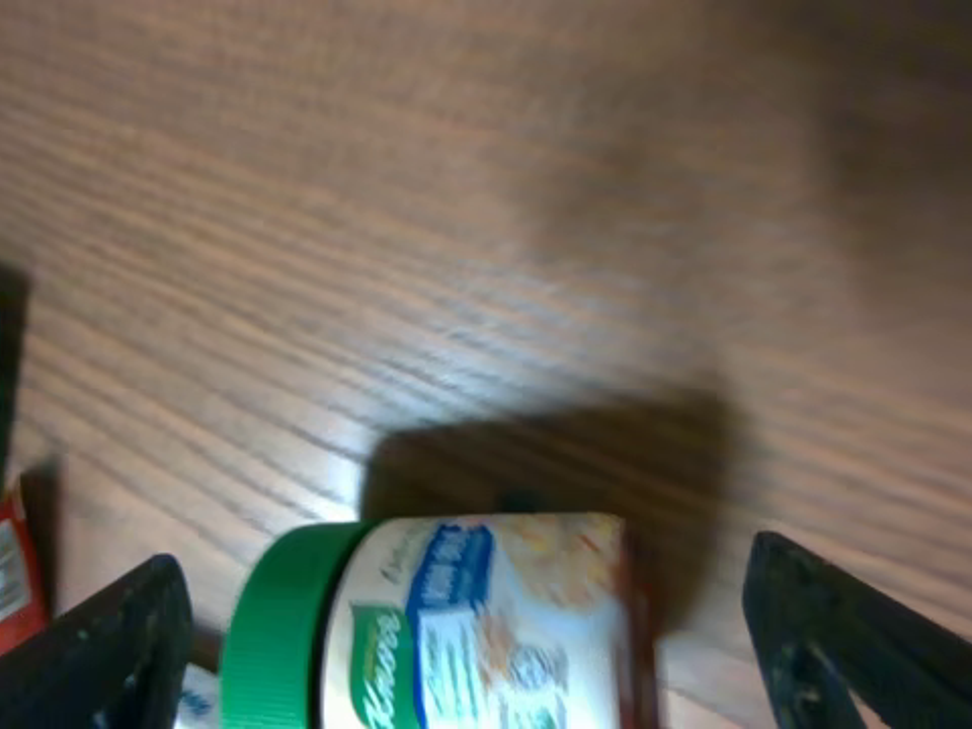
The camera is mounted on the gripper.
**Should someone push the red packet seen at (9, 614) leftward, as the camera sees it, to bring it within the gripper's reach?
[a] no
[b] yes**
[a] no

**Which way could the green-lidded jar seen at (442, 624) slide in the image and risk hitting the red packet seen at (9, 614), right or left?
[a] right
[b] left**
[b] left

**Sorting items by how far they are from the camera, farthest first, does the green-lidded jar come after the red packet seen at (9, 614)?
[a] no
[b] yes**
[b] yes

